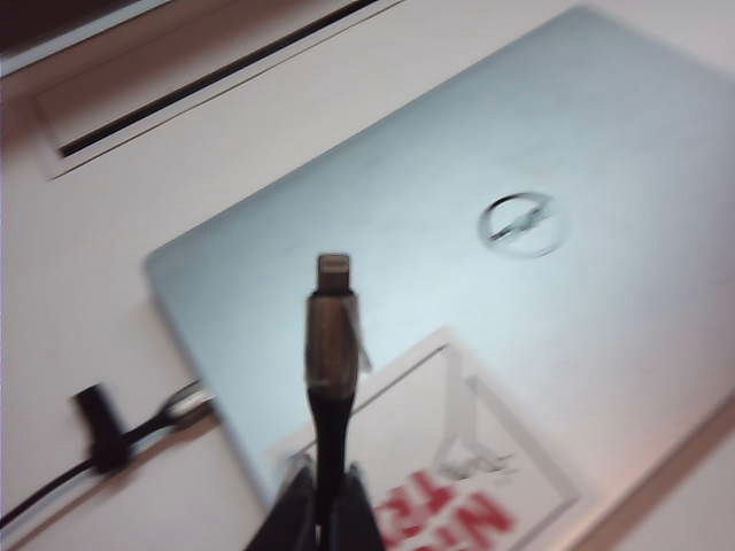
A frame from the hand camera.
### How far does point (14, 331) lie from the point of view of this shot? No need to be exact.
I'd estimate 11 inches.

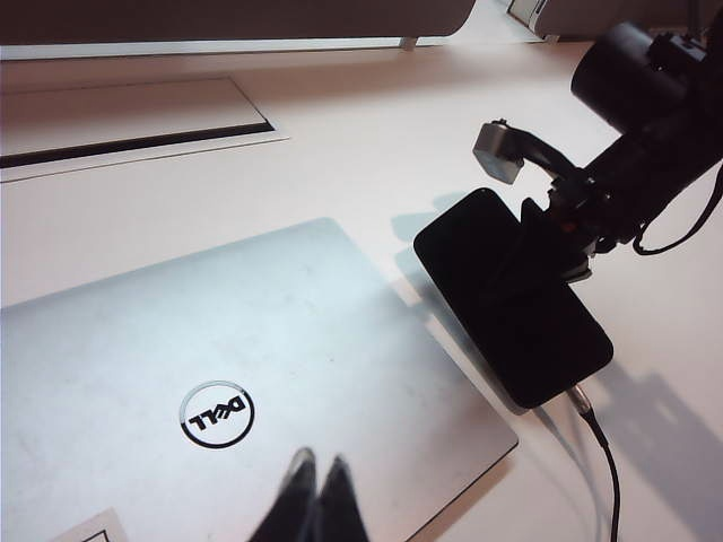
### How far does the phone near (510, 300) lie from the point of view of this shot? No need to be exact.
I'd estimate 15 inches.

